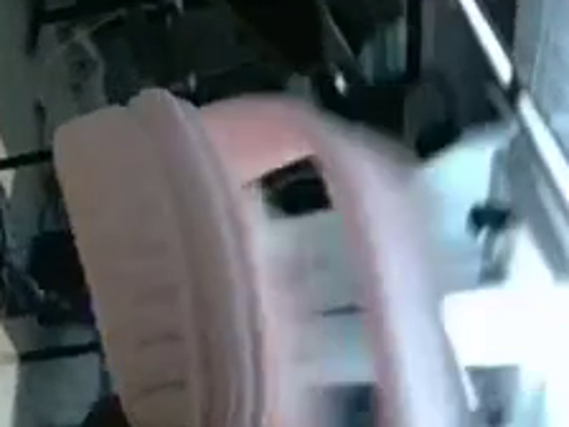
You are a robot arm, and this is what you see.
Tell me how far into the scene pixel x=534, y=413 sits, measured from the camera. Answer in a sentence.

Seen from the camera, pixel x=534, y=413 lies at a depth of 4.765 m.

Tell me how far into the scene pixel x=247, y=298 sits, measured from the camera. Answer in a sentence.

Seen from the camera, pixel x=247, y=298 lies at a depth of 0.094 m.

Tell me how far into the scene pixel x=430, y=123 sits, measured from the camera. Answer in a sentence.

Seen from the camera, pixel x=430, y=123 lies at a depth of 0.381 m.

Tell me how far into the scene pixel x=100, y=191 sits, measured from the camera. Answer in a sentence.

Seen from the camera, pixel x=100, y=191 lies at a depth of 0.097 m.

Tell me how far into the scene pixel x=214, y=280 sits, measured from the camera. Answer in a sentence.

Seen from the camera, pixel x=214, y=280 lies at a depth of 0.094 m.

